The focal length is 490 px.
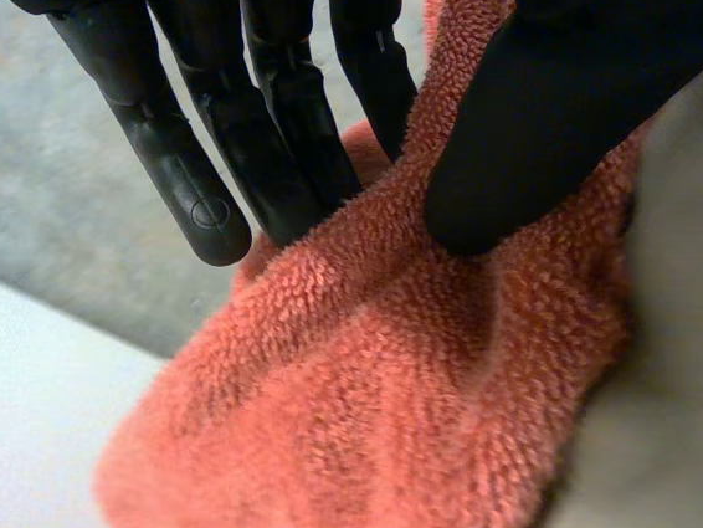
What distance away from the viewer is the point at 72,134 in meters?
0.410

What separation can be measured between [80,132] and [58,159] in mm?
30

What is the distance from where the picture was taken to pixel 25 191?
0.410 metres

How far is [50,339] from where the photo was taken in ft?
1.263

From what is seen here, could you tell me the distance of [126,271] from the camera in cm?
42.1

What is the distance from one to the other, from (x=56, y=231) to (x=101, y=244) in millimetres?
39

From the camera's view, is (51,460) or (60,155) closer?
(51,460)

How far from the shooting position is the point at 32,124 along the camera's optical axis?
1.335 feet

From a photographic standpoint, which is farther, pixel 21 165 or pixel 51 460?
pixel 21 165

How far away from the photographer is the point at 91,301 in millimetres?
421

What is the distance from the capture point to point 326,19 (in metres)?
0.416

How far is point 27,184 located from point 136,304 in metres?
0.137

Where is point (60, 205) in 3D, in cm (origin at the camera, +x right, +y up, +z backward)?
(-25.0, 5.0, -41.3)

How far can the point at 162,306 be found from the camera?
42.5cm

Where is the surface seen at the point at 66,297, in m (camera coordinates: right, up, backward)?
(-0.247, -0.029, -0.419)

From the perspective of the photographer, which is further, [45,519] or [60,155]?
[60,155]

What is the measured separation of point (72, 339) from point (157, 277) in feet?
0.267
